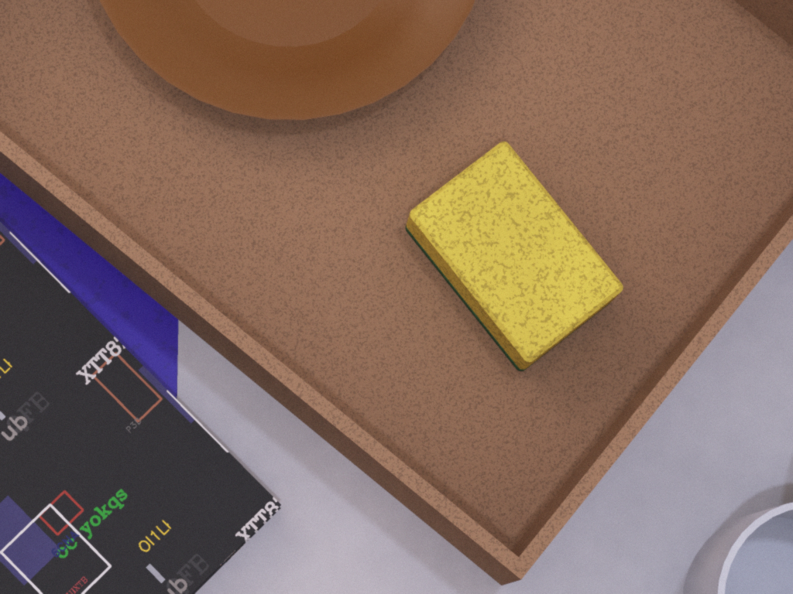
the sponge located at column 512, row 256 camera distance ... 93.7cm.
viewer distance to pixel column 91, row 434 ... 92.6cm.
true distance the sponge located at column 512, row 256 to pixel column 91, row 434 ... 20.7cm.
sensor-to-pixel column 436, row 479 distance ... 95.2cm.
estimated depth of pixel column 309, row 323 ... 96.1cm.
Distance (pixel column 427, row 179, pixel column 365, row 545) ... 17.6cm.
